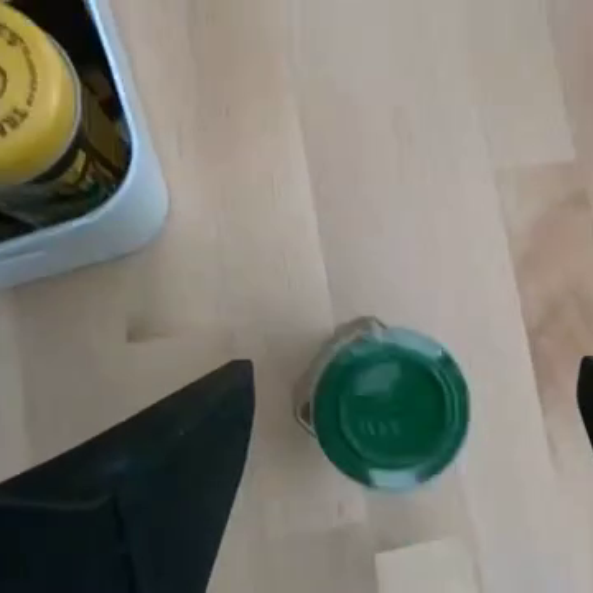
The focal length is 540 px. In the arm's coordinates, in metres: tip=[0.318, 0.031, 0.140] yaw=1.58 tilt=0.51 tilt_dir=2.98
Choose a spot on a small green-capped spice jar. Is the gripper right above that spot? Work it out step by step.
Small green-capped spice jar: pixel (382, 389)
Spot straight below the gripper: (385, 382)
Offset right in the image ≈ -0.001 m
Offset up in the image ≈ -0.002 m
Image right, in the arm's axes = (cos(yaw), sin(yaw)) = (cos(1.58), sin(1.58)) = (-0.009, 1.000)
Image up, in the arm's axes = (-sin(yaw), cos(yaw)) = (-1.000, -0.009)
Move = offset right × image right + offset up × image up = -0.001 × (-0.009, 1.000) + (-0.002) × (-1.000, -0.009) = (0.002, -0.001) m
Target = tip + move = (0.318, 0.031) + (0.002, -0.001) = (0.320, 0.030) m
Length of the move = √(0.002² + (-0.001)²) = 0.002 m
Lined up (within 0.02 m)? 0.002 < 0.02, so yes
